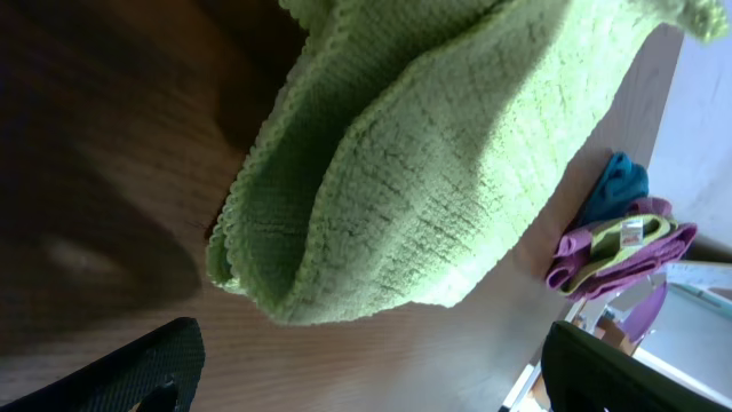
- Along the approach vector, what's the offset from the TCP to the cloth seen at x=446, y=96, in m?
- 0.020m
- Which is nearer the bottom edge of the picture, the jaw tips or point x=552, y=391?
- point x=552, y=391
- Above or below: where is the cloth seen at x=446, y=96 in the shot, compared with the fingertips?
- above
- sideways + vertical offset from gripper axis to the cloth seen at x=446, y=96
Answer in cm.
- right: 1.9cm, up: 5.7cm
